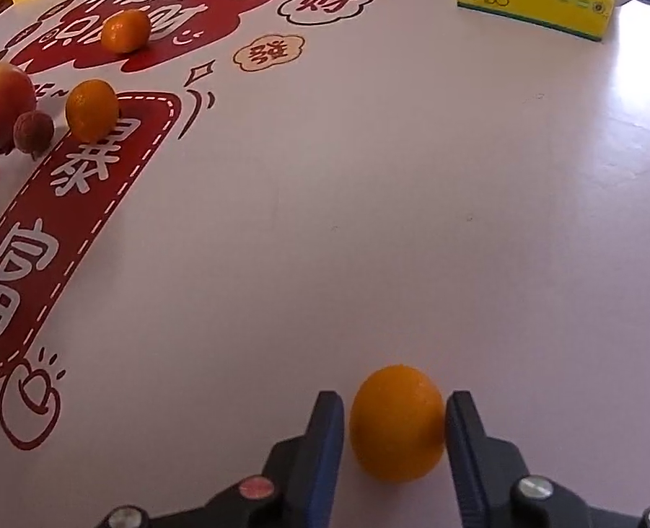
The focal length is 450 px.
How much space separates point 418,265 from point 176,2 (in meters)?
0.400

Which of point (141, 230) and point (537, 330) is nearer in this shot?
point (537, 330)

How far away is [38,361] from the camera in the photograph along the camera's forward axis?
0.556 ft

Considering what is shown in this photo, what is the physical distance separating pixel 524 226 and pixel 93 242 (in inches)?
8.33

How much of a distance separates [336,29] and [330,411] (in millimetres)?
296

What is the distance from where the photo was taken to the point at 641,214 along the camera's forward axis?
0.186 m

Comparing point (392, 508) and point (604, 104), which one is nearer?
point (392, 508)

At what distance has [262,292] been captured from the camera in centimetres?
17.9

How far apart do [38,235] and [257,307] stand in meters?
0.148

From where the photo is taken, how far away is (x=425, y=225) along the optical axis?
19.1 centimetres

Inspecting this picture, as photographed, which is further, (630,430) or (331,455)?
(630,430)

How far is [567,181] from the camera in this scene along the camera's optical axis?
20.1cm

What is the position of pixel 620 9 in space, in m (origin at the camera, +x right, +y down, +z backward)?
(0.317, -0.299, -0.354)

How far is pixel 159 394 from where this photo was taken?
157mm

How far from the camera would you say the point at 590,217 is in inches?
7.35

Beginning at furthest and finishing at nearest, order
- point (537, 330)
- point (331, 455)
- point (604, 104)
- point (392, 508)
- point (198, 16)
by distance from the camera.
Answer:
point (198, 16)
point (604, 104)
point (537, 330)
point (392, 508)
point (331, 455)

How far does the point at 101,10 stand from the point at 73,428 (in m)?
0.489

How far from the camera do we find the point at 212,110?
0.841ft

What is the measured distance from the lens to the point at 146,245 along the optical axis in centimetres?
20.0

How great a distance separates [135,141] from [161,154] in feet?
0.093

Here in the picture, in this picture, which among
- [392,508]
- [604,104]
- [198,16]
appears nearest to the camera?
[392,508]

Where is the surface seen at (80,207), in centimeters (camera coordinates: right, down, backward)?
(-13.9, -3.3, -22.1)

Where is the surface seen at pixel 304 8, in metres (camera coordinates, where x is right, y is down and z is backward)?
(-0.026, -0.222, -0.339)
